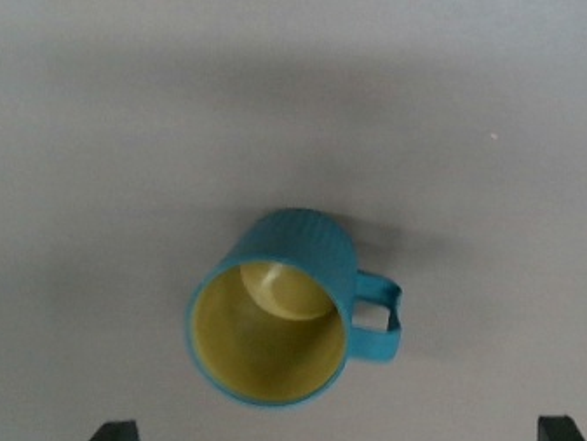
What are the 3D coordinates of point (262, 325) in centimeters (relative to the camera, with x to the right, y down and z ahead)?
(-1.8, 6.4, 42.3)

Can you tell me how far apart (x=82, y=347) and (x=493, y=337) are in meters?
0.273

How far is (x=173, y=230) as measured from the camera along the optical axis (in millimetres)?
441

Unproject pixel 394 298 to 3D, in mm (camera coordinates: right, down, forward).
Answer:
(61, 47, 404)

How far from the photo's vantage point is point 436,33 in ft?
1.232

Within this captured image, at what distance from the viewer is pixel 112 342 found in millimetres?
472

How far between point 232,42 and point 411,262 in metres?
0.172

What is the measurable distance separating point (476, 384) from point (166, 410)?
211 millimetres

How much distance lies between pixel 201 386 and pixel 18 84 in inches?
8.85

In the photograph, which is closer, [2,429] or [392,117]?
[392,117]

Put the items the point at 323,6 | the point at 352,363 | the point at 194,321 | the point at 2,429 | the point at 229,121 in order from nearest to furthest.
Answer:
the point at 194,321 → the point at 323,6 → the point at 229,121 → the point at 352,363 → the point at 2,429

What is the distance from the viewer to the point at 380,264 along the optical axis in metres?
0.423

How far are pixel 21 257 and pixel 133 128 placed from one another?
11.9 cm

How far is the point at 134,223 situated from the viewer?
0.444m

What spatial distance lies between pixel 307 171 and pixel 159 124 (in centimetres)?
9.5

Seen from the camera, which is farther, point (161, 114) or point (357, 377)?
point (357, 377)

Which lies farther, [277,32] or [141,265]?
[141,265]

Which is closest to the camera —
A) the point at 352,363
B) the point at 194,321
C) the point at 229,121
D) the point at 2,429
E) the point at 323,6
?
the point at 194,321

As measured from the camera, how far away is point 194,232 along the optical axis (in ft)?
1.441

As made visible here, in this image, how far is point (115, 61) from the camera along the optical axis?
41.6cm

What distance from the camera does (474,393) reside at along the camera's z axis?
43.6cm

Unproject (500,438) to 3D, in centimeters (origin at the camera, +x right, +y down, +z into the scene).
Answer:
(13.8, 14.6, 44.3)

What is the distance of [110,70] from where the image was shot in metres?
0.418
